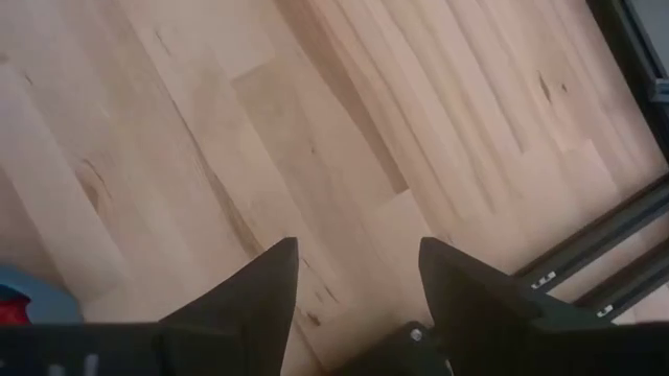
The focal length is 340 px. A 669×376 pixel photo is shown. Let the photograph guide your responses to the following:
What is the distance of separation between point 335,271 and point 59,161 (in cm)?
23.2

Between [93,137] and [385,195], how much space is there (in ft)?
0.78

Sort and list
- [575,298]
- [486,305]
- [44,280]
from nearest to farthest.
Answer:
[486,305]
[44,280]
[575,298]

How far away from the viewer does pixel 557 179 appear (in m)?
0.32

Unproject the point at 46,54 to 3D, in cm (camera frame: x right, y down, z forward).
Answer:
(-22.0, -10.5, 25.9)

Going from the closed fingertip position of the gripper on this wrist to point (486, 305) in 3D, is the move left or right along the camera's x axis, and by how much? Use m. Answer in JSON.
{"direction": "right", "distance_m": 0.022}

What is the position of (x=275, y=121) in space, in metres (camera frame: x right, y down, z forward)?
(-0.046, -0.057, 0.282)

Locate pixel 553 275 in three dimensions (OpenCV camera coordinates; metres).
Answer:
(0.193, 0.074, 0.292)

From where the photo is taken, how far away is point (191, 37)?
275mm

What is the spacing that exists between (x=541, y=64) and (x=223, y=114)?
299mm

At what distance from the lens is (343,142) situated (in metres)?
0.29

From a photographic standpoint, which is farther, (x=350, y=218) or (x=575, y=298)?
(x=575, y=298)

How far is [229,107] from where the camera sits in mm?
277

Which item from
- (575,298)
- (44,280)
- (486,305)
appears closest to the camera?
(486,305)

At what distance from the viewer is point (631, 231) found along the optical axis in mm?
303

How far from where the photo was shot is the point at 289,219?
0.920 ft

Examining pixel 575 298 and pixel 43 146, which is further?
pixel 575 298

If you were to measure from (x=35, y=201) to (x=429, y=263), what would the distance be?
0.978ft

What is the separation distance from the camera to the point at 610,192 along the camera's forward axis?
0.33 metres

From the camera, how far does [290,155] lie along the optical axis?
28.2 cm

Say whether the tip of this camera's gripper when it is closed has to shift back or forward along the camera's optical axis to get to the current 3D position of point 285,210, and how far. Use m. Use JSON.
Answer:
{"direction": "forward", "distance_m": 0.171}

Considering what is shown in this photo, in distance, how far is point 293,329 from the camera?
0.28m

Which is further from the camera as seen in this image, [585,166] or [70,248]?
[585,166]

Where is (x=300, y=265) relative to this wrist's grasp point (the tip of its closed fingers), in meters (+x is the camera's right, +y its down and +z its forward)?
(-0.036, 0.044, 0.171)

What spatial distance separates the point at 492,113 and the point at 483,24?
84mm

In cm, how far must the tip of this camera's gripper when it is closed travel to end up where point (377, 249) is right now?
18.6

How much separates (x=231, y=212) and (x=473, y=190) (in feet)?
0.69
